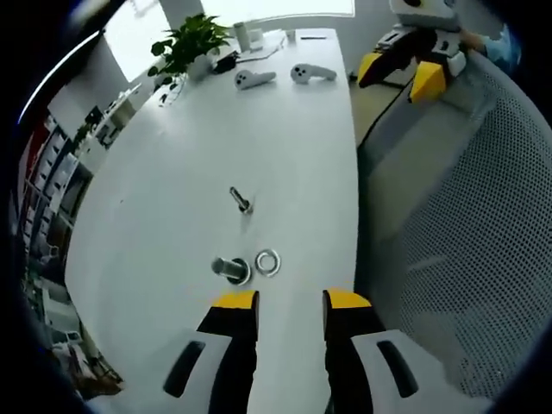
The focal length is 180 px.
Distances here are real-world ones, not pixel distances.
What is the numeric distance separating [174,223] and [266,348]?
27.1 cm

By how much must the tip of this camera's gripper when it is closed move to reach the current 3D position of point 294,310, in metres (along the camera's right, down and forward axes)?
(0.011, 0.082, 0.092)

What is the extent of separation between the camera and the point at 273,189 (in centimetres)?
29.8

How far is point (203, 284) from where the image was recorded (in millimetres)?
246

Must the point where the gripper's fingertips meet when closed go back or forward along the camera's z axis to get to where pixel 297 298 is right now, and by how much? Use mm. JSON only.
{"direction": "forward", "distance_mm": 98}

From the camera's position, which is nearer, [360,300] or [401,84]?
[360,300]

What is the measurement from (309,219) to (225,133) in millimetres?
293

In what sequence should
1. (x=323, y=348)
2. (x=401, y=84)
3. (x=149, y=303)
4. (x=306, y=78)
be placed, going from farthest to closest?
(x=401, y=84), (x=306, y=78), (x=149, y=303), (x=323, y=348)

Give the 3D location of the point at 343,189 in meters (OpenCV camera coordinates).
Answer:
(0.088, -0.033, 0.280)

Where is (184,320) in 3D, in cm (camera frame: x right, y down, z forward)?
(-17.1, 18.1, 22.2)

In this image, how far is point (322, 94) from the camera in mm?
404

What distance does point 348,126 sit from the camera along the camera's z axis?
13.30 inches

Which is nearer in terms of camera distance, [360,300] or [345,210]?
[360,300]

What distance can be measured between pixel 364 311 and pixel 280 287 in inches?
6.61

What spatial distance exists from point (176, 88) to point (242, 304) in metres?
1.08

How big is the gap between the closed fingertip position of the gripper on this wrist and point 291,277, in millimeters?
119

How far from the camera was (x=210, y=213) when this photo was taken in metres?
0.30

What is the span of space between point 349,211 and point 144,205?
0.45 m

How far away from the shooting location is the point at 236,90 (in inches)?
19.15

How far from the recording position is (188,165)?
1.197 ft

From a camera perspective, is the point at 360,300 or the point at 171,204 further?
the point at 171,204

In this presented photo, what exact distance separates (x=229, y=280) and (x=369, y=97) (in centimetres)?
197.4

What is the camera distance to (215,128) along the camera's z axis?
40.8 cm

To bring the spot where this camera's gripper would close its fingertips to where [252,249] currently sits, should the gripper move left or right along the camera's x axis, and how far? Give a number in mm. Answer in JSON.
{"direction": "left", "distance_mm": 50}

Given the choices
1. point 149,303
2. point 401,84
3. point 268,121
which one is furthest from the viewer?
point 401,84

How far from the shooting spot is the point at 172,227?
0.30m

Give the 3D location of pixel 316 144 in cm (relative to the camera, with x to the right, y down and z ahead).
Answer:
(5.5, -12.5, 32.8)
